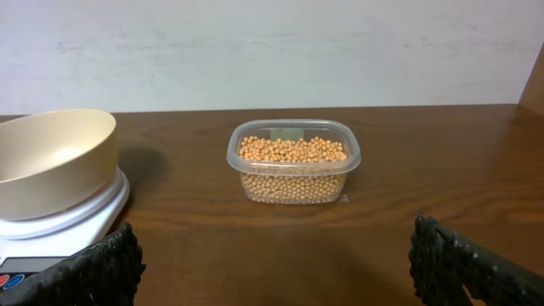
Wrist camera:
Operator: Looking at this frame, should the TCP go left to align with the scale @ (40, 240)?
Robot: Yes
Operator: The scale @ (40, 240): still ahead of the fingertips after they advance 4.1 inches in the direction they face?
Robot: Yes
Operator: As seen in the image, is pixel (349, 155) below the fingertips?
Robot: No
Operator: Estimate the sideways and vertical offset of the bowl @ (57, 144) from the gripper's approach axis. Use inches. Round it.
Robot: 12 inches to the left, 3 inches down
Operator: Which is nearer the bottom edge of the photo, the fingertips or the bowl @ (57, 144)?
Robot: The fingertips
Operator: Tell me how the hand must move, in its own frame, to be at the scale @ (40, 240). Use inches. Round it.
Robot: 9 inches to the left, 5 inches down, 6 inches forward
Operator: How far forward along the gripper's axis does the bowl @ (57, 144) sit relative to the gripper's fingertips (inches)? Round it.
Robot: Approx. 11 inches
